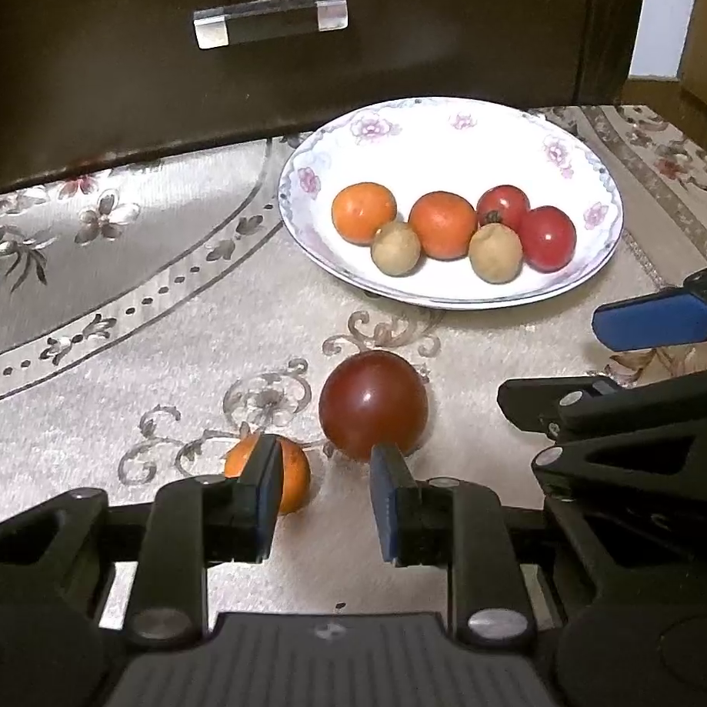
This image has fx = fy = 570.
Question: If the picture were flipped upside down, would the small orange at column 363, row 208 be above the reddish-brown round fruit at column 371, row 398?
Answer: no

Question: Measuring distance in pixels from the image's bottom edge, which of the reddish-brown round fruit at column 371, row 398 or the small orange at column 363, row 208 is closer?
Answer: the reddish-brown round fruit

